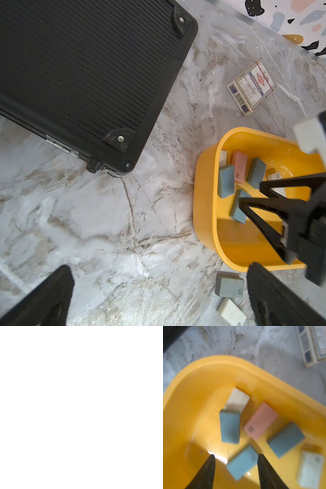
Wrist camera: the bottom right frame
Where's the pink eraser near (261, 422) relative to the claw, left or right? right
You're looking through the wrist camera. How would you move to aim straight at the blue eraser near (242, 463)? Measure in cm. 0.7 to the right / 3.0 down
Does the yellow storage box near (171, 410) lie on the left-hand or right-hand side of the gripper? left
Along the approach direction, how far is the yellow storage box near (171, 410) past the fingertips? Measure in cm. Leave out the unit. 0.7
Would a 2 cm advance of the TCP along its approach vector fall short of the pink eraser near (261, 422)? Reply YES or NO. YES.
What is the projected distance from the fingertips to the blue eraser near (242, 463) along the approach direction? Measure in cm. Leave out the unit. 1.6
